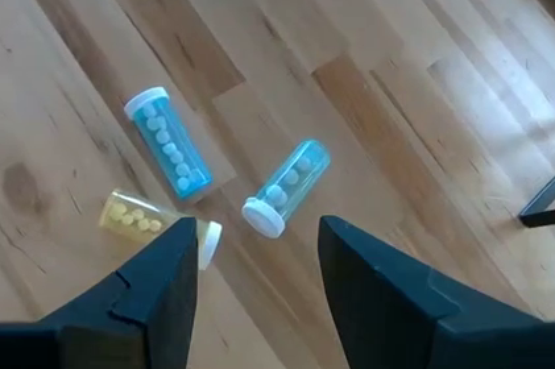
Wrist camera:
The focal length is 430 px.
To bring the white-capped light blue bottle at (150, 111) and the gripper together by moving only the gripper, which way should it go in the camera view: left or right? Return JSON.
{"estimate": "left"}
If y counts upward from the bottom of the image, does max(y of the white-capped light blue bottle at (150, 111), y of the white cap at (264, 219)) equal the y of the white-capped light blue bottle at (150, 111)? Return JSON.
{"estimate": "yes"}
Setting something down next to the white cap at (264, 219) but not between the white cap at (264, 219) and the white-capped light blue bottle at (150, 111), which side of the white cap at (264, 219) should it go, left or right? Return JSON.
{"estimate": "right"}
